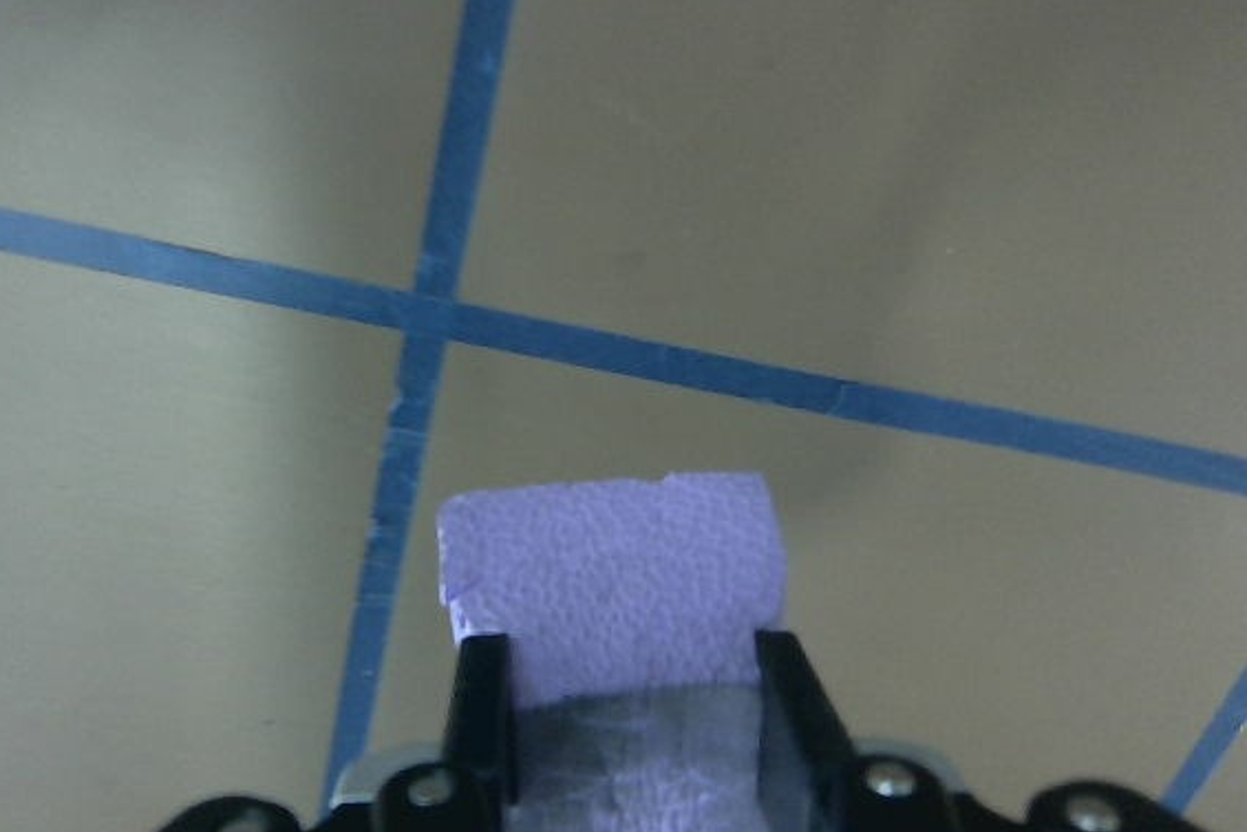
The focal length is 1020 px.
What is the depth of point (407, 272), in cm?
23.0
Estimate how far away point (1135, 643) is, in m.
0.279
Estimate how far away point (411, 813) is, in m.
0.108
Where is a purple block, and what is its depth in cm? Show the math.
Location: (625, 585)
Endpoints: (445, 604), (783, 574)
Span in pixels = √((783 − 445)² + (604 − 574)²) = 339 px
True span ≈ 5.5 cm
Depth = focal length × true span ÷ span in pixels = 1020 × 5.5 ÷ 339 = 16.5 cm
